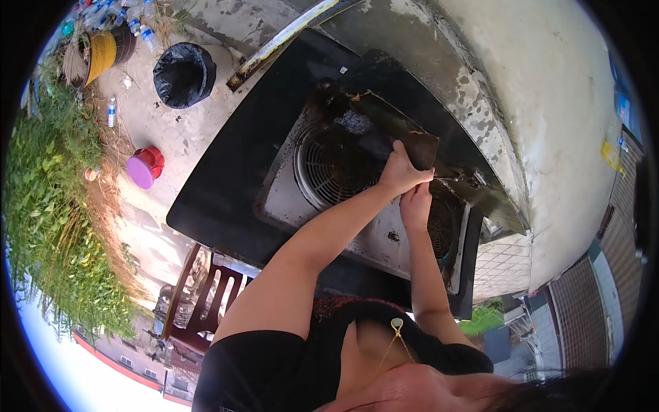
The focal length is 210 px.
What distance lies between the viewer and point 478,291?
6.494 feet

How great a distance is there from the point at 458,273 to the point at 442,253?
111mm

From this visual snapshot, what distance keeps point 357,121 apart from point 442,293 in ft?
1.353

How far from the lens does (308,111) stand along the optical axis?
0.440 meters

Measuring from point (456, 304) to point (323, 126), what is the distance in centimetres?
66.4

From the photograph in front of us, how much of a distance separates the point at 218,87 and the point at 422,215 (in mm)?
972

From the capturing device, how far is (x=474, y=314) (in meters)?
2.933

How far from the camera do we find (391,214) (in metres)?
0.510

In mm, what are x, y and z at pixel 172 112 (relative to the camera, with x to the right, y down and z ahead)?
(-827, -522, 826)

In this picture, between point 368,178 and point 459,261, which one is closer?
point 368,178

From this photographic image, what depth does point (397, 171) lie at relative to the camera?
0.361m

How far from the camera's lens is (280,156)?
15.54 inches

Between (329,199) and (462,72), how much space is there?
694 millimetres

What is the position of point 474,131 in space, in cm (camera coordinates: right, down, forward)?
(62.5, -33.1, 68.8)

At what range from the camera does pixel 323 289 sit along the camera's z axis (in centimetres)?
33.3

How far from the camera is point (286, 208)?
15.44 inches

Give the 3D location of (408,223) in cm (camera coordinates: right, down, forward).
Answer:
(15.7, 2.5, 38.4)

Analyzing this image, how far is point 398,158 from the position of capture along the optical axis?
368 mm

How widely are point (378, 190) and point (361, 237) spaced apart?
5.56 inches
